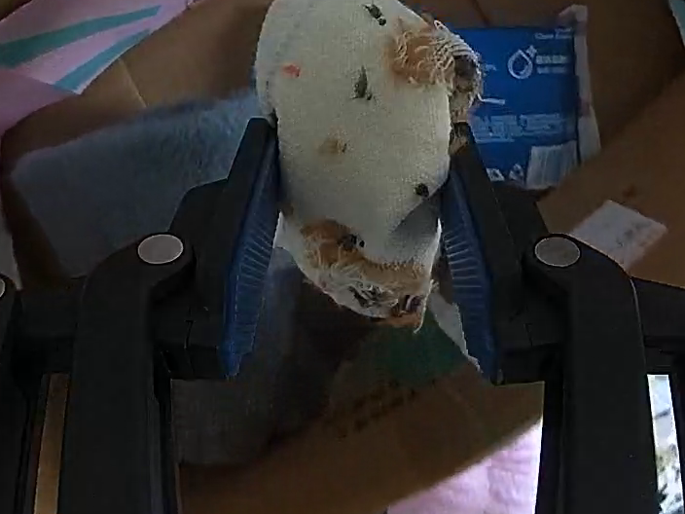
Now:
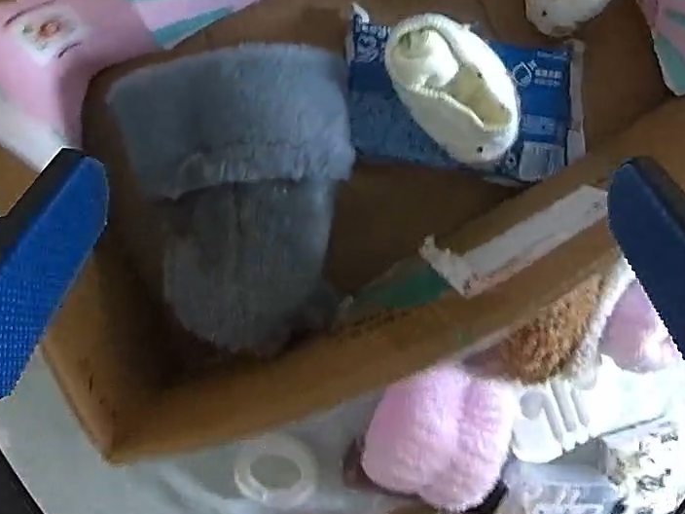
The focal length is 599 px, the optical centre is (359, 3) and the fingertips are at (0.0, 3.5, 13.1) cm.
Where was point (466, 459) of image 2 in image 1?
[500, 509]
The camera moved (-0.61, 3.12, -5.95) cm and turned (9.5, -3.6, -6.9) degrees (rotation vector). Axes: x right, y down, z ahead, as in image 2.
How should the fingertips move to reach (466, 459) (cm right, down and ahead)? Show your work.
Same point in image 1: (500, 509)
Lens distortion: too large to triangulate
Depth by eye ≈ 18.1 cm
Right of the camera ≈ 4.2 cm
Down from the camera ≈ 17.8 cm
From the fingertips = (right, down, depth) - fingertips = (4.2, 17.8, 18.1) - (0.0, 3.5, 13.1) = (4.2, 14.3, 5.0) cm
Is that point where the fingertips would close? no
